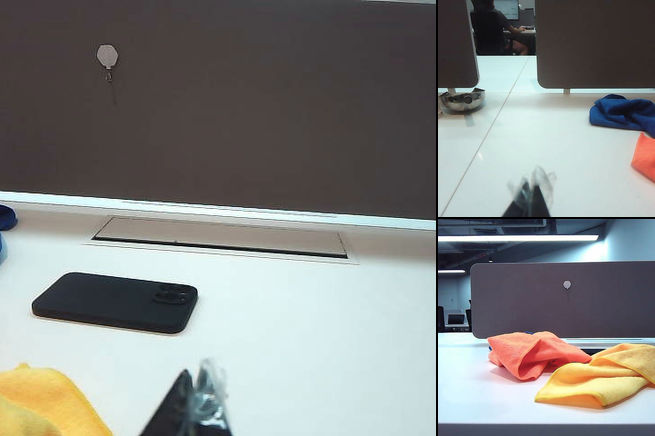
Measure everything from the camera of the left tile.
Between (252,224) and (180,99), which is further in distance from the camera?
(252,224)

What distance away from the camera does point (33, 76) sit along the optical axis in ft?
2.159

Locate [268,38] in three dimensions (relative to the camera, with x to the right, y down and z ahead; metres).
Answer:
(0.074, -0.263, 0.603)

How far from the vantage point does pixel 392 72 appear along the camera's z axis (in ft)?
1.977

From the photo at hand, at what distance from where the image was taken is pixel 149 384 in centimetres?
34.7

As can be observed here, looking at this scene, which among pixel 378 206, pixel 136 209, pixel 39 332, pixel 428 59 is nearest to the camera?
pixel 39 332

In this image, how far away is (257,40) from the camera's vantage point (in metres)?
0.606

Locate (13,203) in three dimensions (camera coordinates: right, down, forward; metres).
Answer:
(-0.362, -0.027, 0.751)

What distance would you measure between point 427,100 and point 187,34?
37.2cm

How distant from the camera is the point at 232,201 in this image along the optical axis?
2.317ft

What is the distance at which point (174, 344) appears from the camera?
1.302 ft

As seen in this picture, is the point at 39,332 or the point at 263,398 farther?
the point at 39,332

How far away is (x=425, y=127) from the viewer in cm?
62.7

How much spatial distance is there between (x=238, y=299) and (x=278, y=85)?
33.8 centimetres

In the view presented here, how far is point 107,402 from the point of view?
12.94 inches

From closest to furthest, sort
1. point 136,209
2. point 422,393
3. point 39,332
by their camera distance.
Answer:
point 422,393 → point 39,332 → point 136,209

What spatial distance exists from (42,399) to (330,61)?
1.819ft

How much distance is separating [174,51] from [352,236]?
0.401 m

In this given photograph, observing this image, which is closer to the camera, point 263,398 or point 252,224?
point 263,398

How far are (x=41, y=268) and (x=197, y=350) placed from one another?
25.4cm

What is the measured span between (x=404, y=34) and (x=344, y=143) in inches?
6.72

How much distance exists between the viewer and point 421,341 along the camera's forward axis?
0.412 metres

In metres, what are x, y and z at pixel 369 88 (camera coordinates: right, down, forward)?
(0.228, -0.195, 0.614)
